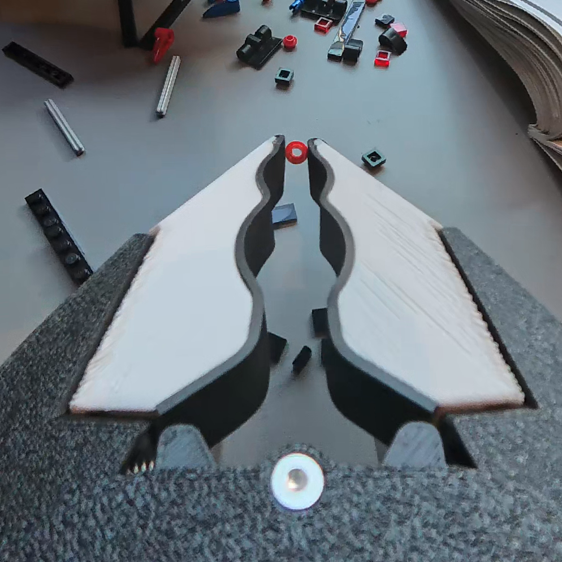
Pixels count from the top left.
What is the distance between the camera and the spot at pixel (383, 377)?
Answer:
Roughly 7.1 centimetres from the viewpoint.
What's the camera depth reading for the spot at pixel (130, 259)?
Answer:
The depth is 9.1 centimetres.
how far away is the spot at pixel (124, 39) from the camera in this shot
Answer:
That's 23.3 centimetres.
